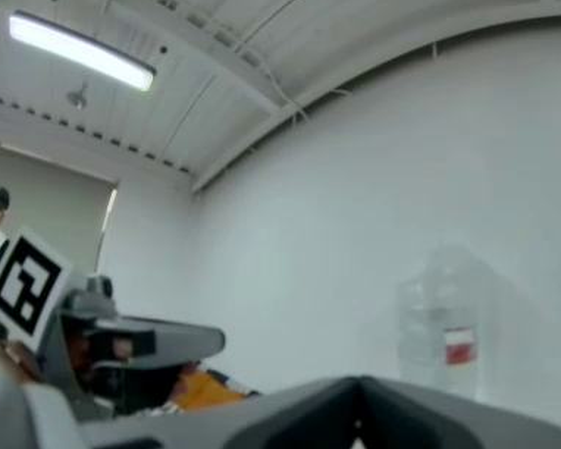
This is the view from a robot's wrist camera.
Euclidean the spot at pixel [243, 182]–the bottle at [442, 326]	2.18m
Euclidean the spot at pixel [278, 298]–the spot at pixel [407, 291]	0.93m
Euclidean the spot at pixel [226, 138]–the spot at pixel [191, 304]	1.91m
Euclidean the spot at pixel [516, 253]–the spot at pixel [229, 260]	2.02m
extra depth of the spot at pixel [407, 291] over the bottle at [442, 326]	0.13m
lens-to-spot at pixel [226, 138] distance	2.60m
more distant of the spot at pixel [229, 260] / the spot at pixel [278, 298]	the spot at pixel [229, 260]
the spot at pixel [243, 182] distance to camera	2.34m
